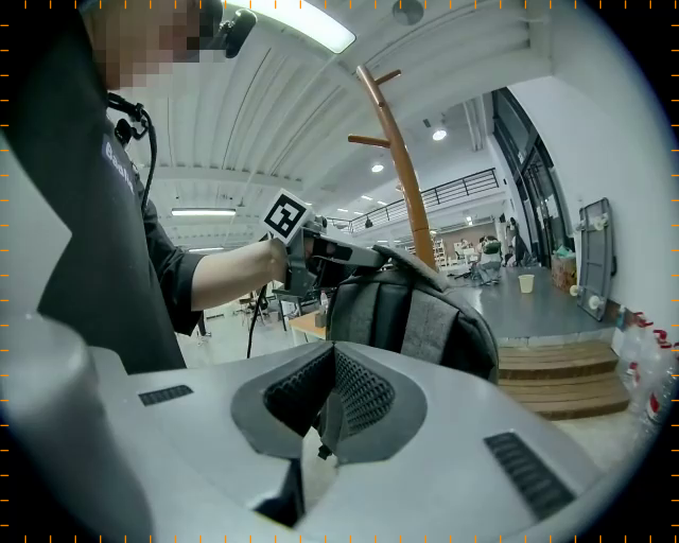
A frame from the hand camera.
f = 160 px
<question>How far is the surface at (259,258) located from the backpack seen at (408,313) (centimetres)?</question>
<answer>22.2</answer>
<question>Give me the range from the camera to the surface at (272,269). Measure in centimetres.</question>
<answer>24.3</answer>
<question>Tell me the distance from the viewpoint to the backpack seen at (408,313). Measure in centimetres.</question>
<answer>13.2</answer>
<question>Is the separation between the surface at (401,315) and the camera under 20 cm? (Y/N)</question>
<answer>Y</answer>
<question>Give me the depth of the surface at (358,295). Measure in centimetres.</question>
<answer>19.0</answer>
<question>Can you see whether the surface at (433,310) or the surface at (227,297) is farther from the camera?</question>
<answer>surface at (227,297)</answer>
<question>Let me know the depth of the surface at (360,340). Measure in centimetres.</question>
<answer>16.6</answer>
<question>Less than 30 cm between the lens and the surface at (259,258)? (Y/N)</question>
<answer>Y</answer>
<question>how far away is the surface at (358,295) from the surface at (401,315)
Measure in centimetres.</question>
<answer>6.1</answer>
